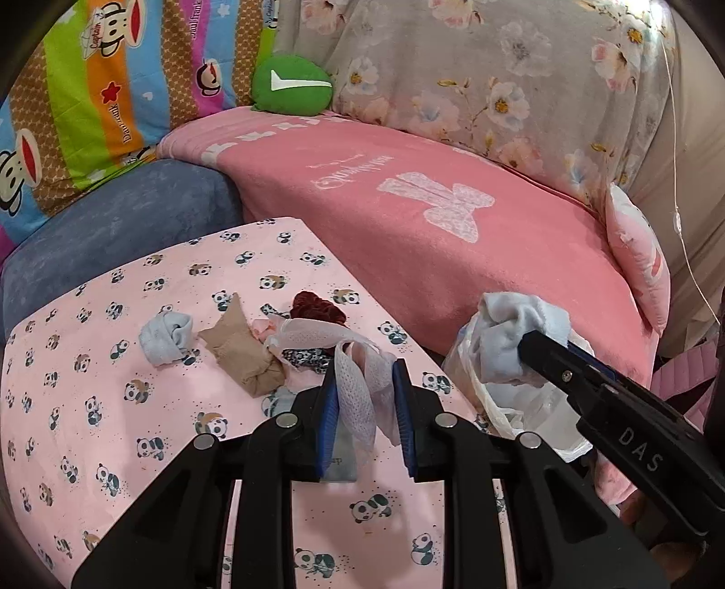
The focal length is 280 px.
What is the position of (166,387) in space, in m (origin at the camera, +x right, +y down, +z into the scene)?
(-0.211, 0.094, 0.224)

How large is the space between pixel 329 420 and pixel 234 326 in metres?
0.23

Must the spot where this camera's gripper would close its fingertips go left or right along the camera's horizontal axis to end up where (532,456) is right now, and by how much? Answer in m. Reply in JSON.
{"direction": "right", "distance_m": 0.043}

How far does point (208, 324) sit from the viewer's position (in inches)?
11.40

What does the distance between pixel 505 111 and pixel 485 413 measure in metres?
0.93

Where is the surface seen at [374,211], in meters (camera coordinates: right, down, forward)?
(0.010, -0.144, 0.457)

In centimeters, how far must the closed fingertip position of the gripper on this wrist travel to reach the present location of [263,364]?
16.3

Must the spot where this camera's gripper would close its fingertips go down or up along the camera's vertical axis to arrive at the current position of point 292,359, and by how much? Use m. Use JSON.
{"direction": "down", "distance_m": 0.026}

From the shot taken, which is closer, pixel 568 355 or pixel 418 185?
pixel 568 355

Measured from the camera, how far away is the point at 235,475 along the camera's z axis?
0.06 m

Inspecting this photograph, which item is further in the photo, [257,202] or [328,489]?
[257,202]

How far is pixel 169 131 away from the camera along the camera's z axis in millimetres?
646

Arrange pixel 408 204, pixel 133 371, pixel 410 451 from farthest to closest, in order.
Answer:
pixel 408 204
pixel 133 371
pixel 410 451

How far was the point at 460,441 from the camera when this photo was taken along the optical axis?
6.7 cm

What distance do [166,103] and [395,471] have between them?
107.3cm

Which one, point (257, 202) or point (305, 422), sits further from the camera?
point (257, 202)

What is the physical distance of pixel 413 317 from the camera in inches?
20.23

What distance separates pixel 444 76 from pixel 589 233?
70.2 centimetres

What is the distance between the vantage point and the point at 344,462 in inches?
8.23

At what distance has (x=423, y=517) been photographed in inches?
7.47

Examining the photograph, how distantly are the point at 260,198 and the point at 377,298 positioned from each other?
0.35 m

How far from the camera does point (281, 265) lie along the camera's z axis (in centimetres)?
38.2

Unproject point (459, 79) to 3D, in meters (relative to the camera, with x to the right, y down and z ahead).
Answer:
(0.308, -0.744, 0.700)

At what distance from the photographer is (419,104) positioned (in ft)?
2.77

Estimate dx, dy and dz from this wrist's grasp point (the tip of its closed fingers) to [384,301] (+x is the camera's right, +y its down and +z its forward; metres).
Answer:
(0.031, -0.026, 0.401)

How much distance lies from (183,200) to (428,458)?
0.69m

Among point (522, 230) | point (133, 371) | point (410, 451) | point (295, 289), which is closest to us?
point (410, 451)
